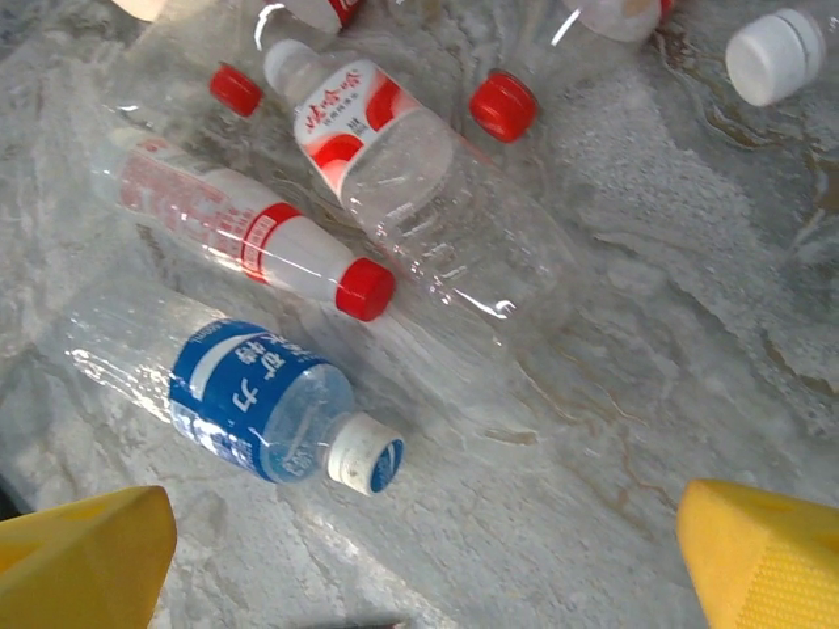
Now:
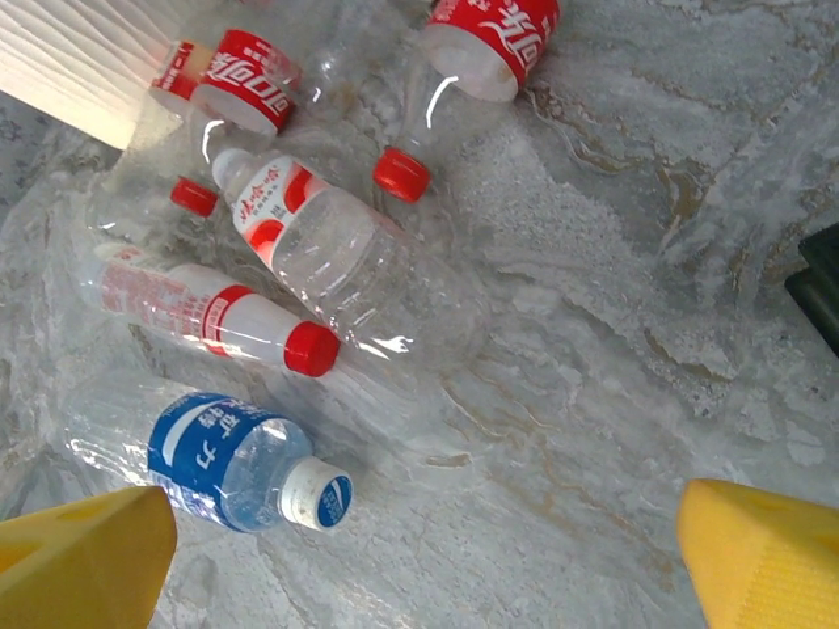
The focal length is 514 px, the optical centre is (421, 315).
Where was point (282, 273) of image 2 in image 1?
[353, 200]
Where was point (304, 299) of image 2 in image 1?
[379, 235]
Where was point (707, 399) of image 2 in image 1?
[824, 418]
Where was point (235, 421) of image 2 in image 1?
[280, 361]
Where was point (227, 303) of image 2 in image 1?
[274, 223]
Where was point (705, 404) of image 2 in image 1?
[822, 423]
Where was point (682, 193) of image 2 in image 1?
[830, 184]
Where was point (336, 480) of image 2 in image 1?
[392, 443]
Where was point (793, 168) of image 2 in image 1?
out of view
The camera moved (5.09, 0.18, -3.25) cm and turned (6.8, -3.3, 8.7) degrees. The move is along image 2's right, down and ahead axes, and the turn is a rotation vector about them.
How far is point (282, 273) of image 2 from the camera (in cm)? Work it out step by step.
Same point in image 1: (353, 200)
Lens distortion: small
With the camera's turn undone = (353, 200) rotated by (-6.8, 3.3, -8.7) degrees = (372, 272)
Parallax in x = 372 - 282 = 90 px
Pixels from centre = 372 - 421 = -49 px
Depth = (focal length × move right - pixels from centre × move ahead) / parallax = (514 × 5.09 - (-49) × (-3.25)) / 90 = (2616.26 - 159.25) / 90 = 2457.01 / 90 = 27.3 cm
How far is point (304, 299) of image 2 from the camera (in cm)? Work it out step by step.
Same point in image 1: (379, 235)
Lens distortion: small
With the camera's turn undone = (379, 235) rotated by (-6.8, 3.3, -8.7) degrees = (402, 302)
Parallax in x = 402 - 304 = 98 px
Pixels from centre = 402 - 421 = -19 px
Depth = (focal length × move right - pixels from centre × move ahead) / parallax = (514 × 5.09 - (-19) × (-3.25)) / 98 = (2616.26 - 61.75) / 98 = 2554.51 / 98 = 26.1 cm
